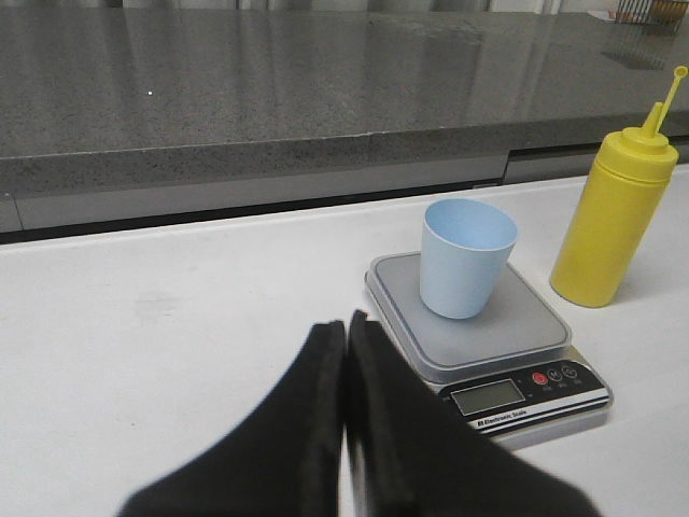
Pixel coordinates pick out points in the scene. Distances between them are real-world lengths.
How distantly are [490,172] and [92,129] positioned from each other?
19.52 inches

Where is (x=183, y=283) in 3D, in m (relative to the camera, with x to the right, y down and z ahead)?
(-0.157, 0.048, 0.513)

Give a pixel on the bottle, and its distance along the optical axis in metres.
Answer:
(614, 219), 0.465 metres

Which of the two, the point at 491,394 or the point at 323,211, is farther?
the point at 323,211

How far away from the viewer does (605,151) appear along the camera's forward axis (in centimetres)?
45.7

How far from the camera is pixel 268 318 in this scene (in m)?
0.484

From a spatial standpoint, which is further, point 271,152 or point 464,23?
point 464,23

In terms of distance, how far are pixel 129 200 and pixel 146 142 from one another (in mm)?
70

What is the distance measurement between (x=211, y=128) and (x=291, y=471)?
555 millimetres

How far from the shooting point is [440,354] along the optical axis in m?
0.416

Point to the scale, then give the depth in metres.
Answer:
(479, 335), 0.437 metres

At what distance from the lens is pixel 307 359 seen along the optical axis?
101 millimetres

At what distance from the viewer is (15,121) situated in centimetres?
55.6

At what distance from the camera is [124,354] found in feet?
1.429

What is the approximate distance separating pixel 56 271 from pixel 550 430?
460mm

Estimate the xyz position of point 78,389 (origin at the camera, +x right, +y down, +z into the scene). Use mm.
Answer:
(-203, 117, 404)

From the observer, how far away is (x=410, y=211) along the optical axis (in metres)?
0.658

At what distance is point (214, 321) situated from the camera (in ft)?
1.561

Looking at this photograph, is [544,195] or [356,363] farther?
[544,195]
